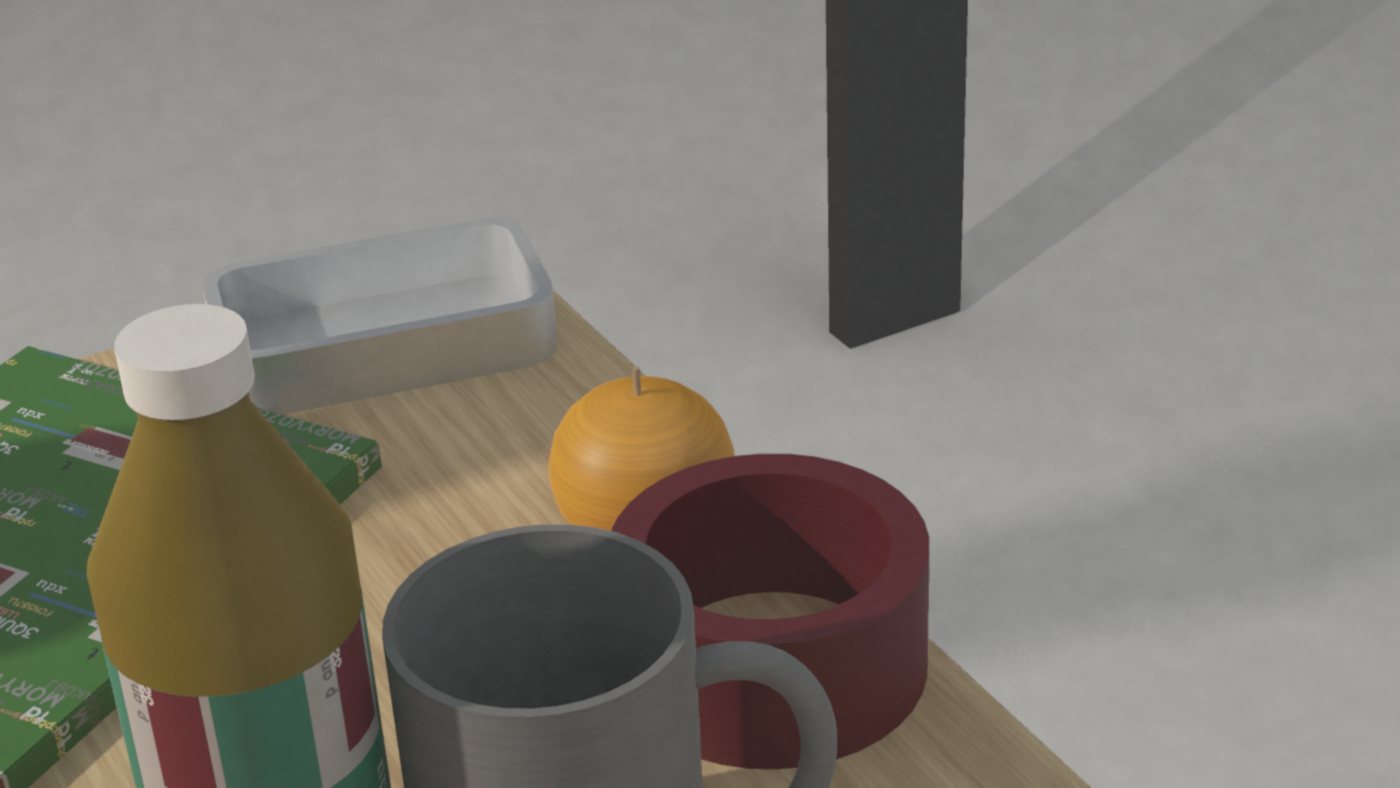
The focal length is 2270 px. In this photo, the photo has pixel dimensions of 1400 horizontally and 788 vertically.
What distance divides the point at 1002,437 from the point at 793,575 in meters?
1.543

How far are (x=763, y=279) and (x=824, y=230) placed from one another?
134 mm

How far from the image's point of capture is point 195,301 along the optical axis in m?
2.571

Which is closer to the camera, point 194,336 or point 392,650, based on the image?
point 194,336

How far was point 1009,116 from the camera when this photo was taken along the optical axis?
9.490 feet

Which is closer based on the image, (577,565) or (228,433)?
(228,433)

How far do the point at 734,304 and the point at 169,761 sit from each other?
6.499 feet

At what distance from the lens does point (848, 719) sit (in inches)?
26.75

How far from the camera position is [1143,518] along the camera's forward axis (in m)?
2.144

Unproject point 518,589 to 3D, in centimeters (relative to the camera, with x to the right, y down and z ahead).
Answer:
(-5.0, 5.4, 62.4)

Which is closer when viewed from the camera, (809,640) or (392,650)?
(392,650)

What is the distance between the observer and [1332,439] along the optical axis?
7.362 feet

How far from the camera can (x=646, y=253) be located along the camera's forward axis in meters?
2.624

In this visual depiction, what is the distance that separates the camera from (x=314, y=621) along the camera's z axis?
54.0cm

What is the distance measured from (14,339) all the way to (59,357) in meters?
1.710

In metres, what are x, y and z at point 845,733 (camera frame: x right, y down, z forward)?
(0.044, 0.102, 0.682)

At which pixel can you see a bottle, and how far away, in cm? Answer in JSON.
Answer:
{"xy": [228, 581], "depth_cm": 52.6}

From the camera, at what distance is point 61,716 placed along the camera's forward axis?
0.700 metres
